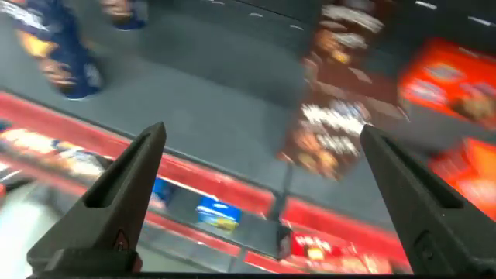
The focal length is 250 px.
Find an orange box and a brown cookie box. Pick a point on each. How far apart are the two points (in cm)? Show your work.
Orange box: at (448, 80), depth ~ 37.5 cm
Brown cookie box: at (346, 104), depth ~ 20.6 cm
Difference in the image plane ~ 22.8 cm
Depth difference = 37.5 - 20.6 = 16.9 cm
Total distance = sqrt(difference in the image plane**2 + depth difference**2) = sqrt(22.8**2 + 16.9**2) = 28.4 cm
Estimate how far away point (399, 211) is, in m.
0.092
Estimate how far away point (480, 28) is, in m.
0.349
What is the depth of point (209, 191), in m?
0.323
